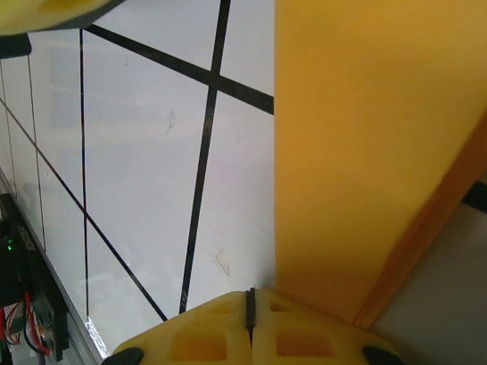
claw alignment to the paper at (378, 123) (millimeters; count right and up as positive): (+20, +55)
